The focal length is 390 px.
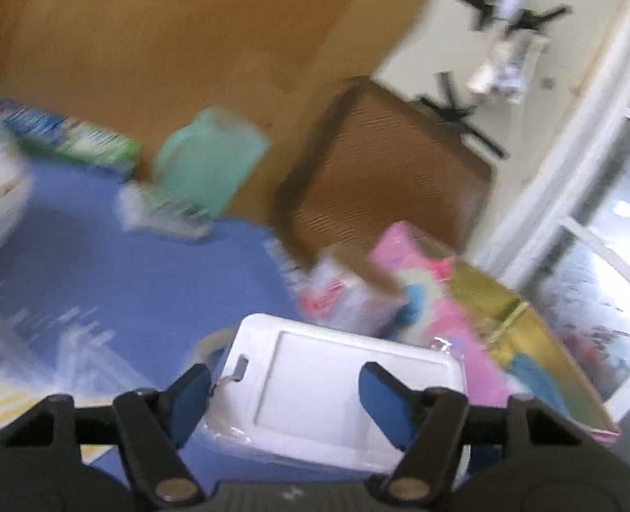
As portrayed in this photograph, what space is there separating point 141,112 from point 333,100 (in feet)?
0.781

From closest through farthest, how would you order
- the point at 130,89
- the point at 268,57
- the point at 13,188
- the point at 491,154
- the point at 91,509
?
the point at 91,509 < the point at 13,188 < the point at 130,89 < the point at 268,57 < the point at 491,154

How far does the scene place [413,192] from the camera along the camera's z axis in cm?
57.2

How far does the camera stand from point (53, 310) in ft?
0.608

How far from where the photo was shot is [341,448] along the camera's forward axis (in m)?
0.131

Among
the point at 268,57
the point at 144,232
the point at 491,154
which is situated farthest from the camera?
the point at 491,154

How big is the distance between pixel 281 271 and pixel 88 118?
0.295m

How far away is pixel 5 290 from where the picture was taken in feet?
0.563

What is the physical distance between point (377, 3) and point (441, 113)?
0.196 metres

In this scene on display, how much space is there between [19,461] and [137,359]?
0.495 feet

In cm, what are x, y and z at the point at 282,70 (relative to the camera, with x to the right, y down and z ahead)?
(-3.7, -22.9, 44.5)

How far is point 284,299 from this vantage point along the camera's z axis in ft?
1.118

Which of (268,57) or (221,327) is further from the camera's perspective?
(268,57)

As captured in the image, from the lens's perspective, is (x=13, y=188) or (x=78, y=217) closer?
(x=13, y=188)

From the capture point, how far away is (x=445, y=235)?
2.120 feet

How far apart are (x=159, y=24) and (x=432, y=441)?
1.523 feet

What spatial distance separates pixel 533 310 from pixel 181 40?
0.639 meters

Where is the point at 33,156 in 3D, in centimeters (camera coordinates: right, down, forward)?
(-28.1, -10.6, 31.4)

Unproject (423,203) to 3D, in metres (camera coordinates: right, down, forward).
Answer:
(0.169, -0.082, 0.592)

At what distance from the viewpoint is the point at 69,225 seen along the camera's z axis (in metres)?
0.259

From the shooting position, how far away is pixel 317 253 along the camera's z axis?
0.494 m

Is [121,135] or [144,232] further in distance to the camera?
[121,135]

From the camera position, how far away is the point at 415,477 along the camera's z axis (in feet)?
0.202
